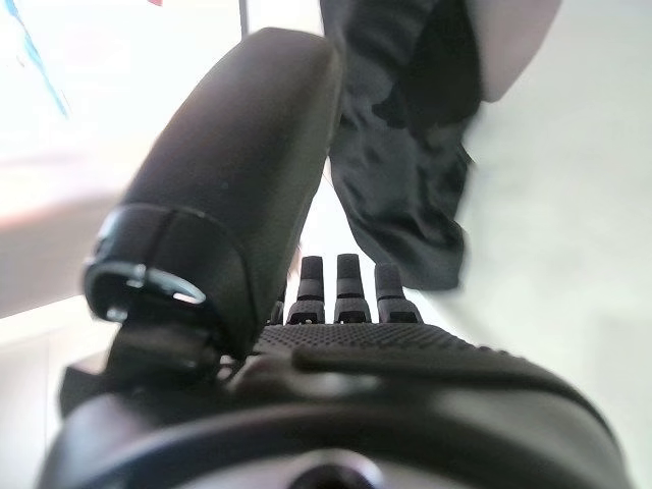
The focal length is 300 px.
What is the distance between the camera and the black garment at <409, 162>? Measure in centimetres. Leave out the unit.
33

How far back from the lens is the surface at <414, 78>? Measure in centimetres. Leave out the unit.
30

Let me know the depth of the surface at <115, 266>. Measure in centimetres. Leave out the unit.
5

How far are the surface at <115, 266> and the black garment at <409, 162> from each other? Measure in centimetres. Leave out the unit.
33

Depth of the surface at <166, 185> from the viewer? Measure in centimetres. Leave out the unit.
6

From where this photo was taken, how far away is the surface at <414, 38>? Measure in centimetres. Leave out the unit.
28

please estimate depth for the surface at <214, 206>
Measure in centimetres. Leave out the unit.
5

